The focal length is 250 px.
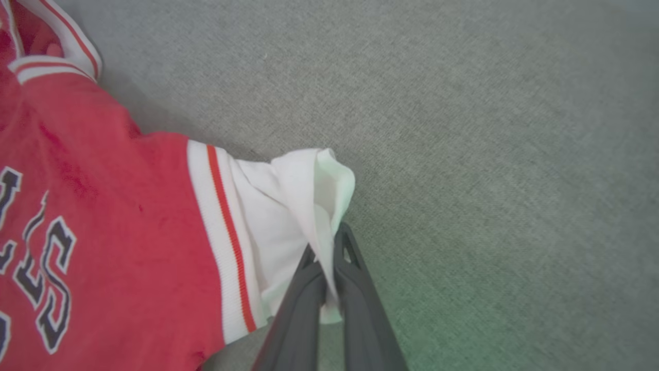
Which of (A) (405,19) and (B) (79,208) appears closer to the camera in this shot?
(B) (79,208)

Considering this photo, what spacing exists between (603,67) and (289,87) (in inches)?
6.85

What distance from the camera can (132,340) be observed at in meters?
0.104

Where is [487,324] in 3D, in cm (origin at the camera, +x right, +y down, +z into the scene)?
(6.5, 5.7, 10.3)

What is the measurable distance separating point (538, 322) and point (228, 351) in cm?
13.3

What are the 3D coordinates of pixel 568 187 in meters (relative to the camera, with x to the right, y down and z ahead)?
(0.110, 0.001, 0.114)

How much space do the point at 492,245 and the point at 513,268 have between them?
0.039 ft

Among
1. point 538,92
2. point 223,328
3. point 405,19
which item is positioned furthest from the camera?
point 405,19

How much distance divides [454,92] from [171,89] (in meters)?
0.163

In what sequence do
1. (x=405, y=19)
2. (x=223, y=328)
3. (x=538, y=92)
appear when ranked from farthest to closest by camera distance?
(x=405, y=19), (x=538, y=92), (x=223, y=328)

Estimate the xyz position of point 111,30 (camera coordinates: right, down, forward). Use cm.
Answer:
(-15.7, -11.2, 17.7)

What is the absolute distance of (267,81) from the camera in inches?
5.71

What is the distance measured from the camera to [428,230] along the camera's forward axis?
11.5cm

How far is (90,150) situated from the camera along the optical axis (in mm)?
114

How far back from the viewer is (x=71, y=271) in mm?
113

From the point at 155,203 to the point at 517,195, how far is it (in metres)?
0.163

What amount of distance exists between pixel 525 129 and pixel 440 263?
7.9 cm

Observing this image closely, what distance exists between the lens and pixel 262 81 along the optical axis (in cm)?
14.5

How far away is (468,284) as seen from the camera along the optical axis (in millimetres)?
108

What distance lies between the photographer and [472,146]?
123 mm

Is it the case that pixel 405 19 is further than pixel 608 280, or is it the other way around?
pixel 405 19

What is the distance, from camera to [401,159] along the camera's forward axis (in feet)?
0.408

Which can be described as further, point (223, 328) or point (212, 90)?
point (212, 90)
